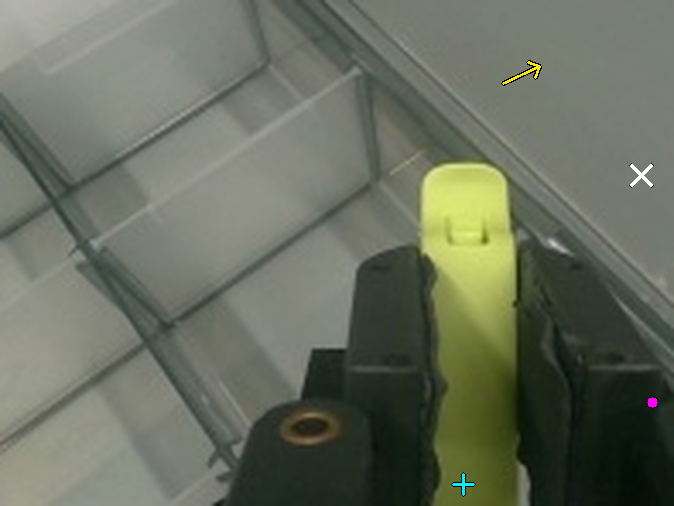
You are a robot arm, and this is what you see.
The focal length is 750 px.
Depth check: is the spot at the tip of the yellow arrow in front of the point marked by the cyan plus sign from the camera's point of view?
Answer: No
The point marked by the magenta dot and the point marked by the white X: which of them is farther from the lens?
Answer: point marked by the white X
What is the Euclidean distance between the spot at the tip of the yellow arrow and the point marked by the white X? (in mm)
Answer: 40
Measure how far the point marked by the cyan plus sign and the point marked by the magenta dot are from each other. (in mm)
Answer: 28
